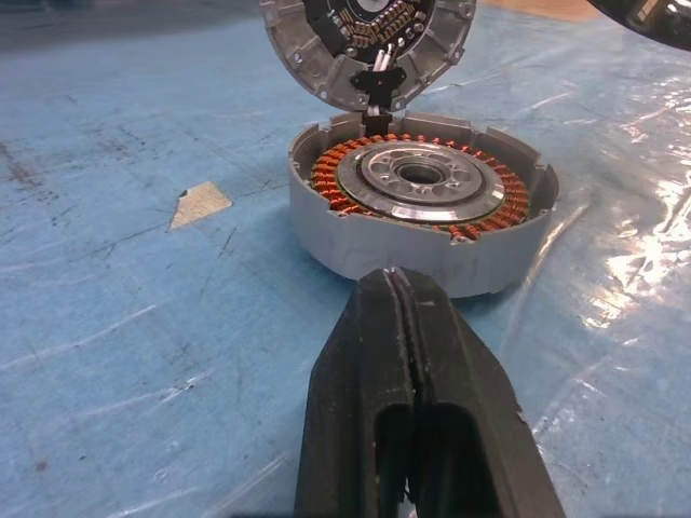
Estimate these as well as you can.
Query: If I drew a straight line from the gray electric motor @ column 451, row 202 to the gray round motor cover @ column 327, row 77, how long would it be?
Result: The distance is about 2.9 inches.
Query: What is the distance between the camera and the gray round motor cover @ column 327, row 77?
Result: Around 6.6 inches.
